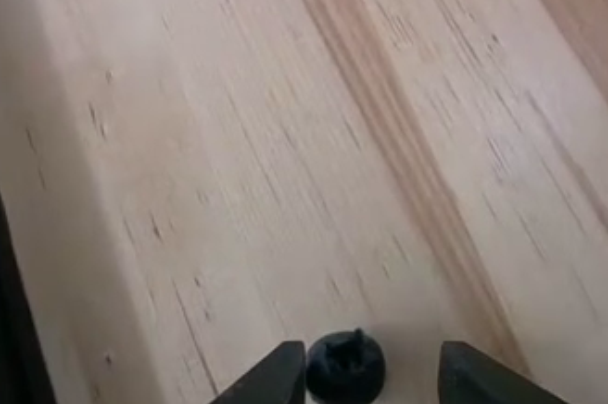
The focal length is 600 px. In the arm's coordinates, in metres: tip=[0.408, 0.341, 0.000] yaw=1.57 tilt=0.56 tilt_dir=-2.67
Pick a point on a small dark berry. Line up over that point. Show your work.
Small dark berry: pixel (343, 371)
Where the gripper would land: (384, 372)
Error right in the picture ≈ -0.007 m
Error up in the picture ≈ 0.000 m
Picture right, in the arm's axes = (cos(yaw), sin(yaw)) = (cos(1.57), sin(1.57)) = (0.001, 1.000)
Picture up, in the arm's axes = (-sin(yaw), cos(yaw)) = (-1.000, 0.001)
Move = error right × picture right + error up × picture up = -0.007 × (0.001, 1.000) + 0.000 × (-1.000, 0.001) = (0.000, -0.007) m
New position = tip + move = (0.408, 0.341) + (0.000, -0.007) = (0.408, 0.334) m
Length of the move = √(0.000² + (-0.007)²) = 0.007 m
Lined up before moving (within 0.02 m)? 0.007 < 0.02, so yes
